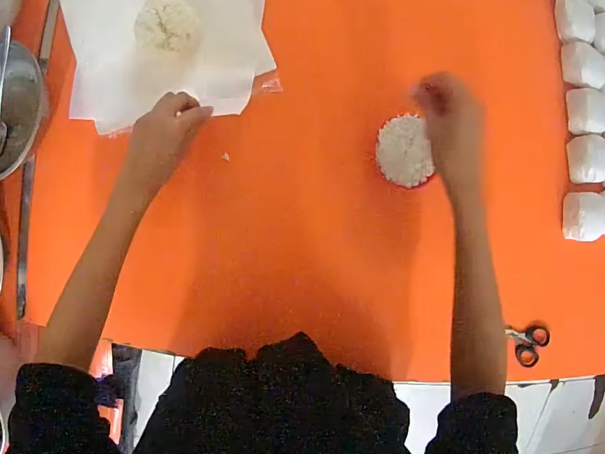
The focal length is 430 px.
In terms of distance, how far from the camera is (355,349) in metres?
0.585

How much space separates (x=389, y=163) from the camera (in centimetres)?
50.1

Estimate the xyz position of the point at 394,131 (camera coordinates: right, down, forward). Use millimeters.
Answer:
(112, -111, 494)

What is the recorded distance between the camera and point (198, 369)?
0.432 metres

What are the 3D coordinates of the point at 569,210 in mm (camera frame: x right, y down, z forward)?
(409, -16, 555)

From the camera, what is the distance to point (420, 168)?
50.6cm

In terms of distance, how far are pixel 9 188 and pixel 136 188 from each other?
0.270 m

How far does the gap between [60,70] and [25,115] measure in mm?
89

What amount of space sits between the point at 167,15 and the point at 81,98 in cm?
16.6

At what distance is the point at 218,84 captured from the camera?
50.9 cm

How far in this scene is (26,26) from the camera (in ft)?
1.601

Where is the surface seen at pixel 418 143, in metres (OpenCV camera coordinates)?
(0.143, -0.096, 0.500)

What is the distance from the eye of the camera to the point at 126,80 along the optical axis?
503 millimetres

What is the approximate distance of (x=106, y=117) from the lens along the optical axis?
1.657ft

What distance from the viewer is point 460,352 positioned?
1.342 ft
